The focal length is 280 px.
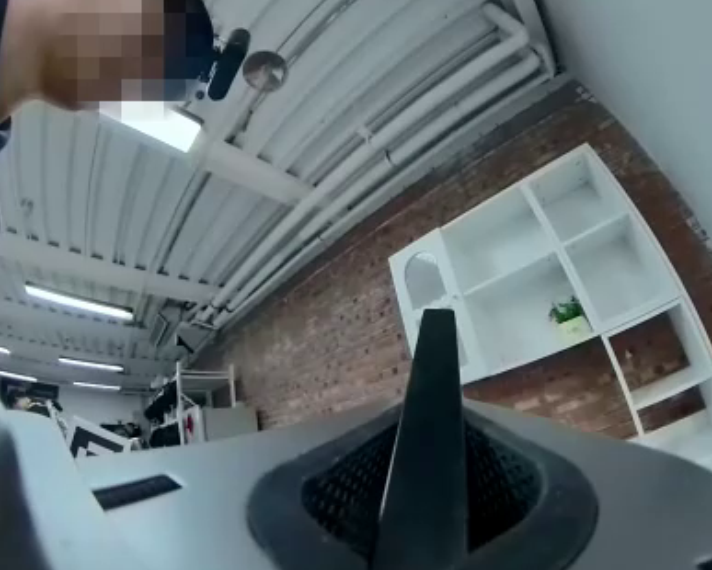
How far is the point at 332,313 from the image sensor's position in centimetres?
214.0

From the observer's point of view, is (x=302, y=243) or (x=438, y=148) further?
(x=302, y=243)

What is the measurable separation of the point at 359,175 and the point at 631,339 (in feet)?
5.706

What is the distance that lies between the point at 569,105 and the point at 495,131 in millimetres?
466

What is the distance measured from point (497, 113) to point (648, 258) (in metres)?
1.285

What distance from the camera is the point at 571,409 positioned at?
34.80 inches

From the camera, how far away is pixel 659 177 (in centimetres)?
69.6

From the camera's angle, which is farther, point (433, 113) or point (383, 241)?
point (383, 241)

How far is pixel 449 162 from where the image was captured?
1592 mm

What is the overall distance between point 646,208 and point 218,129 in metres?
2.343

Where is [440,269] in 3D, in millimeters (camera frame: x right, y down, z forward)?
(354, -65, 1133)

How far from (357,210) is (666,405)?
202.6cm

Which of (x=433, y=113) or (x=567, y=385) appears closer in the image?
(x=567, y=385)

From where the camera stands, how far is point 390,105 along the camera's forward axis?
1.615 metres

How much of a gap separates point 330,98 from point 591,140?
60.37 inches

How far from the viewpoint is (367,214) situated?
205.2 centimetres

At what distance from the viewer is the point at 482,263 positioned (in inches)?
48.66

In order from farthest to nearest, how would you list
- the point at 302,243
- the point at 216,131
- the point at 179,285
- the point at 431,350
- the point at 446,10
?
the point at 179,285 > the point at 302,243 > the point at 216,131 > the point at 446,10 > the point at 431,350

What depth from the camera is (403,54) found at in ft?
4.262

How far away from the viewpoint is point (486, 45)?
120.4cm

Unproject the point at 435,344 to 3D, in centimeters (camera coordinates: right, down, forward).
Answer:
(3.2, 2.6, 11.2)

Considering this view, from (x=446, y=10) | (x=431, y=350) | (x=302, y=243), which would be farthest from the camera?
(x=302, y=243)

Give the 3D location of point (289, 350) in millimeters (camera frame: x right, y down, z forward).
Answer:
(-586, 566, 2481)
